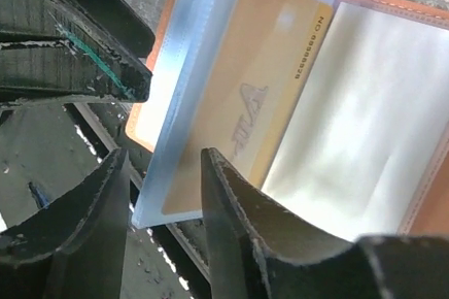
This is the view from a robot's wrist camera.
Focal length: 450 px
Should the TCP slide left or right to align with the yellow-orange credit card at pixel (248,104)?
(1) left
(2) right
2
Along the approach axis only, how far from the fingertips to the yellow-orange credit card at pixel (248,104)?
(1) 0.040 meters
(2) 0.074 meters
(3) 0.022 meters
3
